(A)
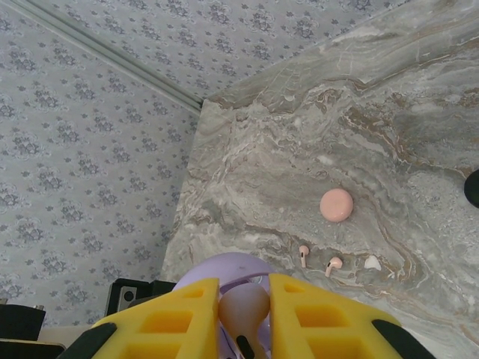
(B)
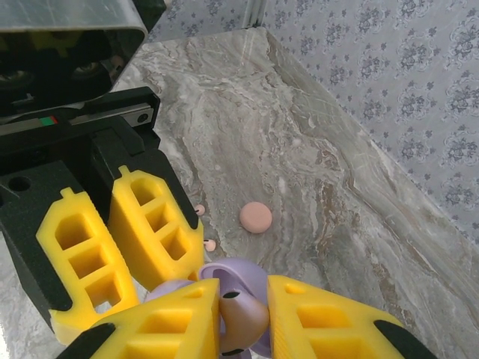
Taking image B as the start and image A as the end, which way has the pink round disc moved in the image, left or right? right
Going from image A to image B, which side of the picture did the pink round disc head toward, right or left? left
